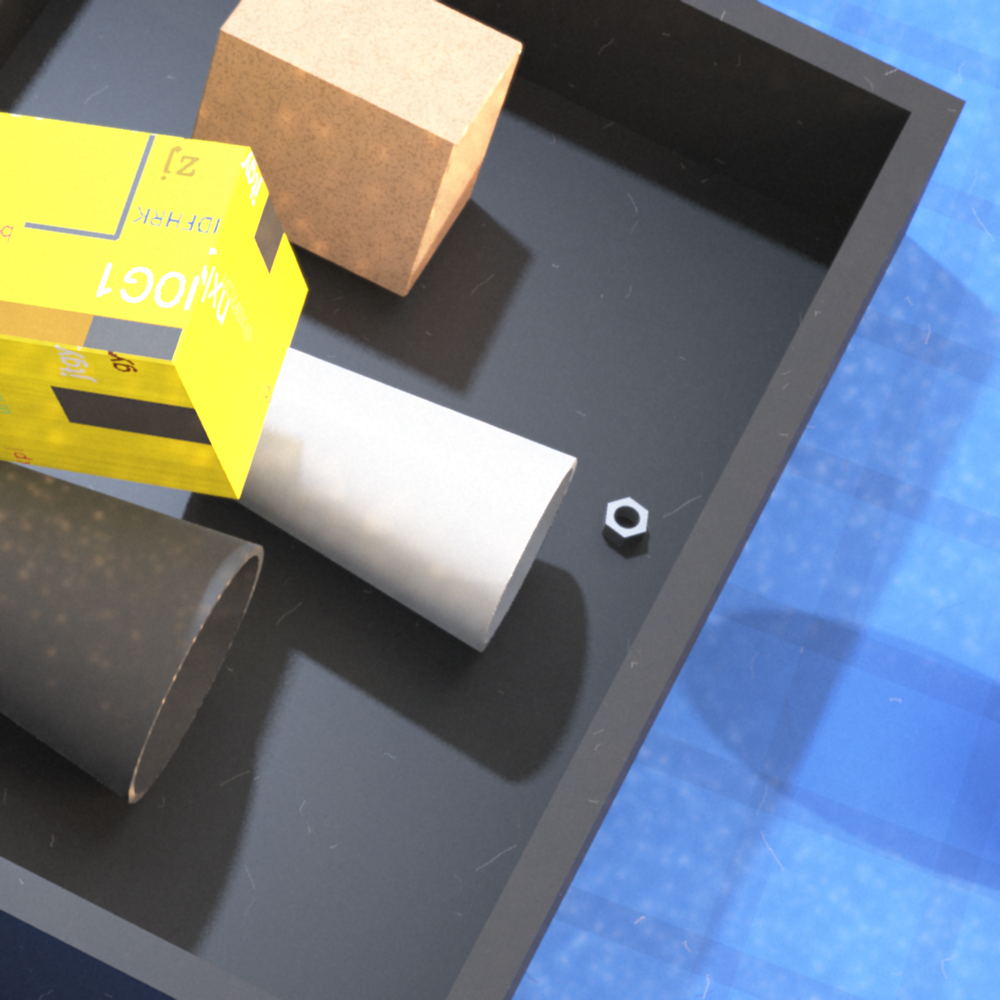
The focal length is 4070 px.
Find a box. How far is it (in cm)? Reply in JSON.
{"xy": [360, 121], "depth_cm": 125.5}
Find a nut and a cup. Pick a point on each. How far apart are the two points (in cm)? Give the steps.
Nut: pixel (629, 512), depth ≈ 127.9 cm
Cup: pixel (405, 493), depth ≈ 120.4 cm
Difference in the image plane ≈ 6.9 cm
Depth difference = 127.9 - 120.4 = 7.5 cm
Total distance = √(difference in the image plane² + depth difference²) = √(6.9² + 7.5²) = 10.2 cm
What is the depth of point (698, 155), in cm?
135.5
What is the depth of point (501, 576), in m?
1.199
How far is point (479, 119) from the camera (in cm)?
126.7
